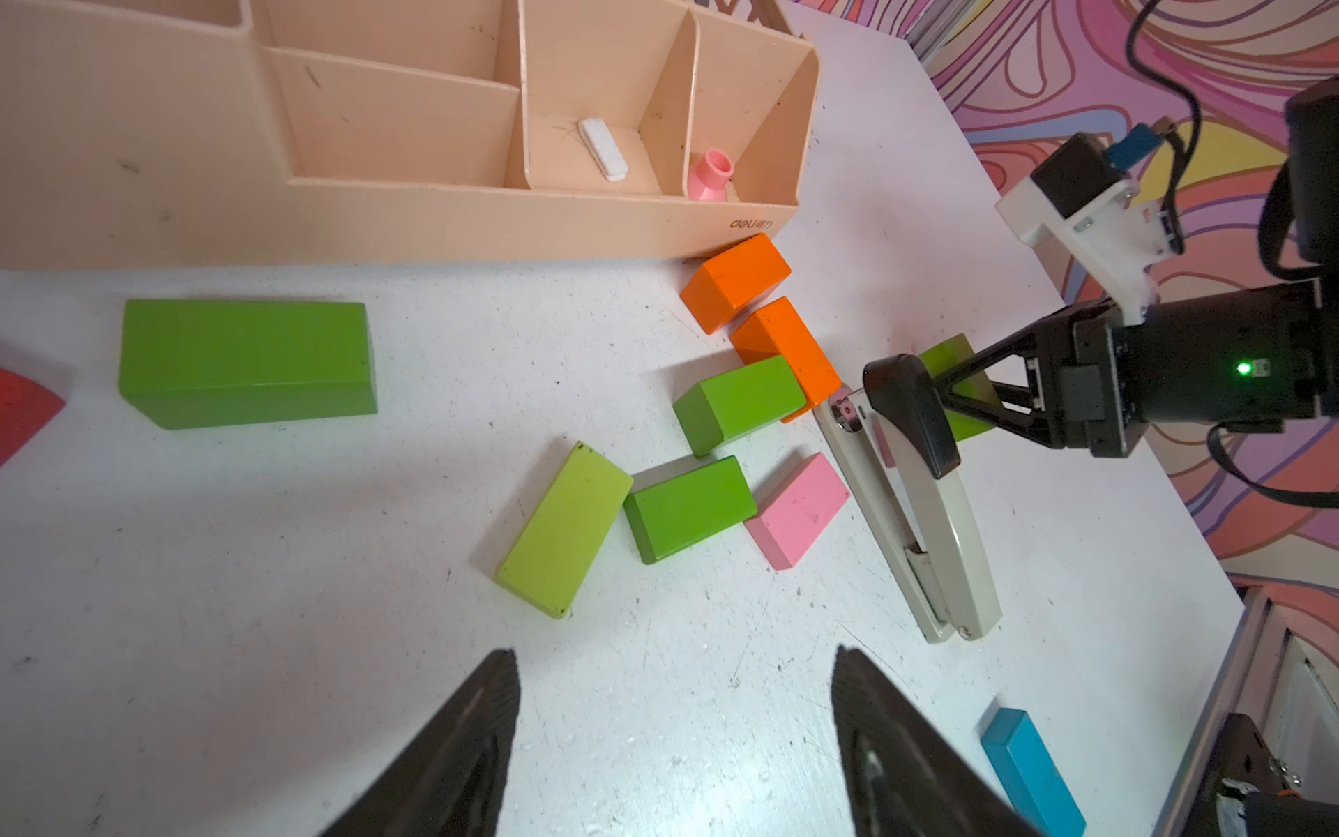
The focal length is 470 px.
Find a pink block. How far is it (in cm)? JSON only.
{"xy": [798, 510], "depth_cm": 23.7}
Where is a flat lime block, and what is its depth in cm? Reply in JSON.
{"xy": [563, 528], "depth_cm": 18.4}
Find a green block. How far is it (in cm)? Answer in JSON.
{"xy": [687, 507], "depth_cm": 21.1}
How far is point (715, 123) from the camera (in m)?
0.276
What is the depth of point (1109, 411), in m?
0.233
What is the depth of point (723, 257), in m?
0.258
